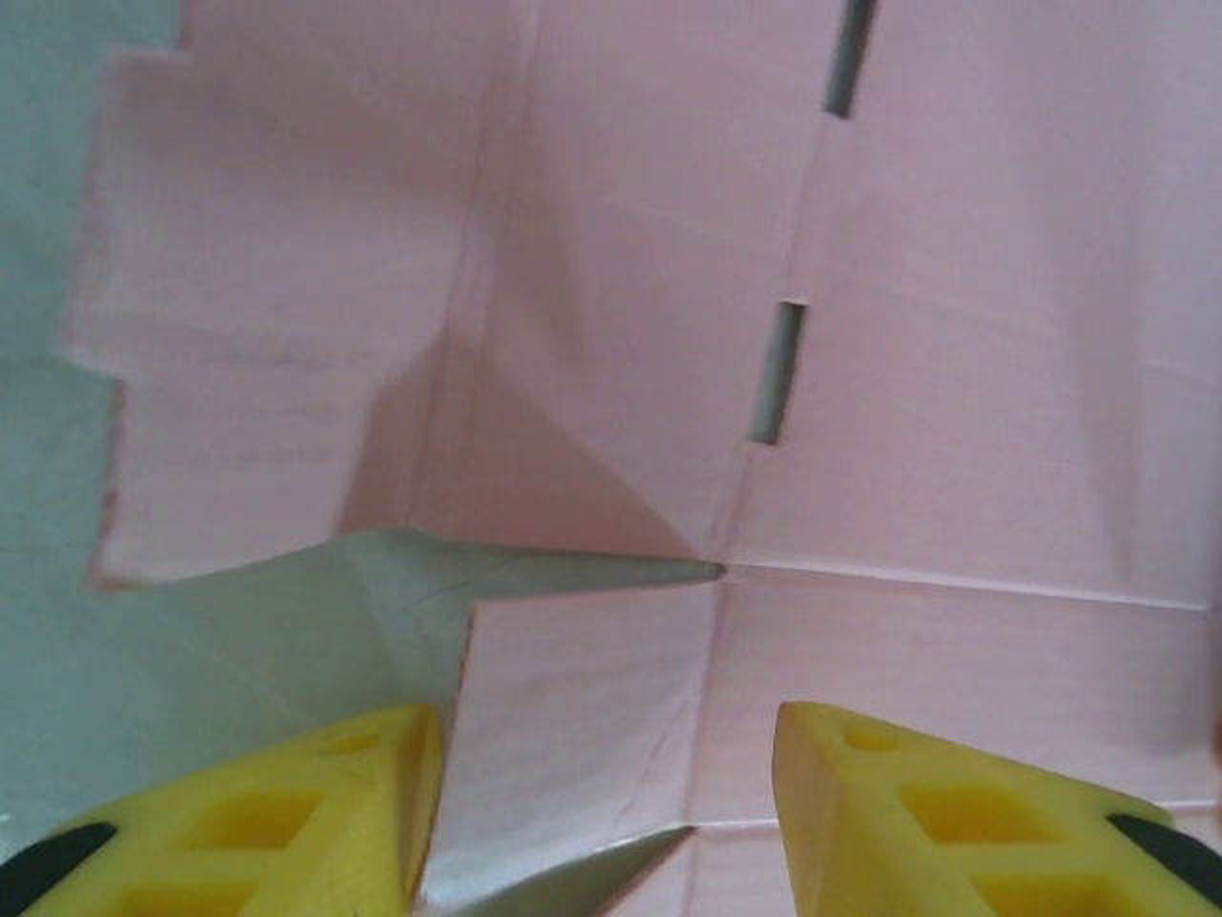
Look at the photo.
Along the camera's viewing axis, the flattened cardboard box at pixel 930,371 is 116 millimeters out.
